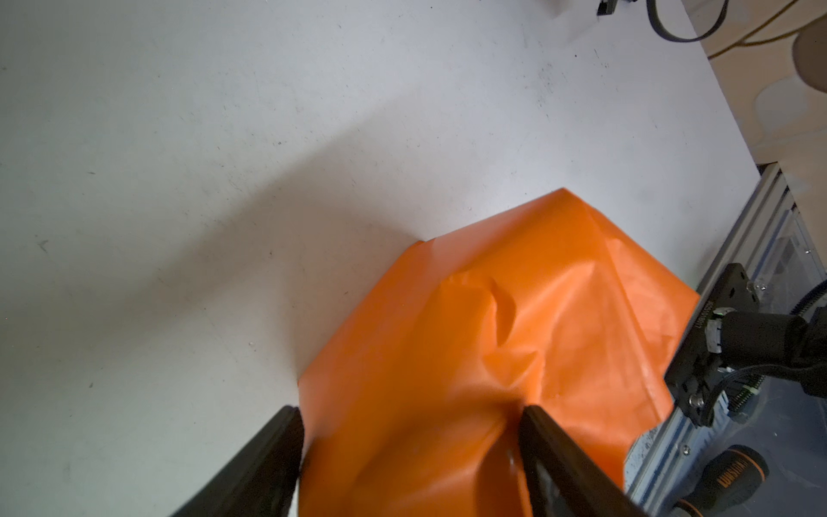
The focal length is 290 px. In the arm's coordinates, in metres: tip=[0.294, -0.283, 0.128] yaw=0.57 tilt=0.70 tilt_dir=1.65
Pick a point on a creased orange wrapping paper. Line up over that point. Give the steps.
Creased orange wrapping paper: pixel (492, 322)
Where the gripper would land: (412, 421)
Error right in the image ~ 0.018 m
Error up in the image ~ 0.031 m
Image right, in the arm's axes = (cos(yaw), sin(yaw)) = (cos(0.57), sin(0.57)) = (0.842, 0.540)
Image up, in the arm's axes = (-sin(yaw), cos(yaw)) = (-0.540, 0.842)
Move = error right * image right + error up * image up = 0.018 * (0.842, 0.540) + 0.031 * (-0.540, 0.842) = (-0.002, 0.036) m
New position = tip + move = (0.294, -0.283) + (-0.002, 0.036) = (0.292, -0.247) m
Length of the move = sqrt((-0.002)**2 + 0.036**2) = 0.036 m
Lined up before moving (within 0.02 m)? 0.036 >= 0.02, so no
